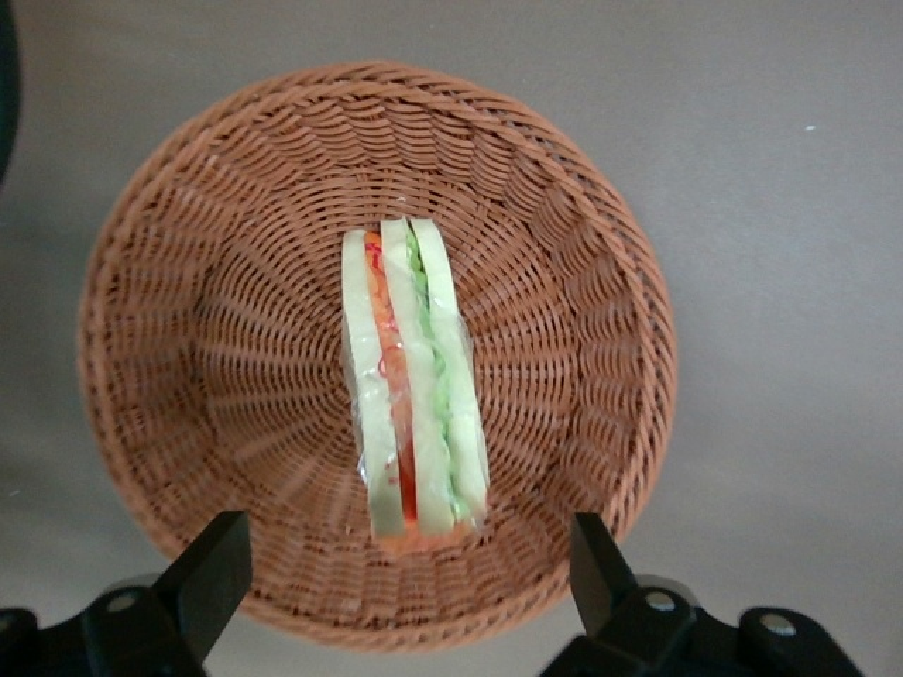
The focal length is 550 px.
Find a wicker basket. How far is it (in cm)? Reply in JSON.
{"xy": [184, 325], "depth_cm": 30.7}
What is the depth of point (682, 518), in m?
0.324
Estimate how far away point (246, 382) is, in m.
0.313
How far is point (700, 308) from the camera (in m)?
0.299
